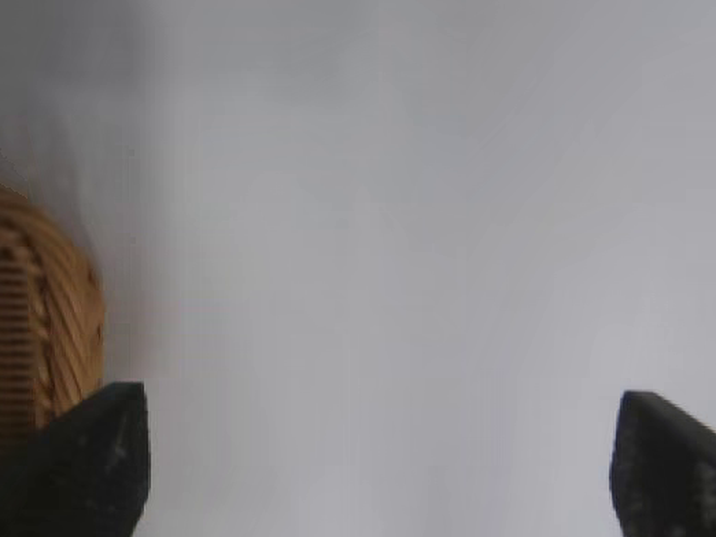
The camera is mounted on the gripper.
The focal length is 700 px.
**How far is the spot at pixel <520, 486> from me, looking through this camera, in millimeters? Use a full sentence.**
In this image, the depth of the spot at pixel <520, 486> is roughly 300 mm.

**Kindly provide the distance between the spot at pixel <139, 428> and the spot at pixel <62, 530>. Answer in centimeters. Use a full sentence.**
Measured in 3D, the distance from the spot at pixel <139, 428> to the spot at pixel <62, 530> is 2.6 cm.

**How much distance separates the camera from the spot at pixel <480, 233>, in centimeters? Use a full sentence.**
The spot at pixel <480, 233> appears at a camera distance of 29.0 cm.

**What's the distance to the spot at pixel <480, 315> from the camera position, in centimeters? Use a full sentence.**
The distance between the lens and the spot at pixel <480, 315> is 29.4 cm.

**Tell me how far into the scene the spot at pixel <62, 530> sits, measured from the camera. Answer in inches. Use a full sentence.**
Measured from the camera, the spot at pixel <62, 530> is 3.7 in away.

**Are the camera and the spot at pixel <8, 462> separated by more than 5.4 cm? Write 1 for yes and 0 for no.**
1

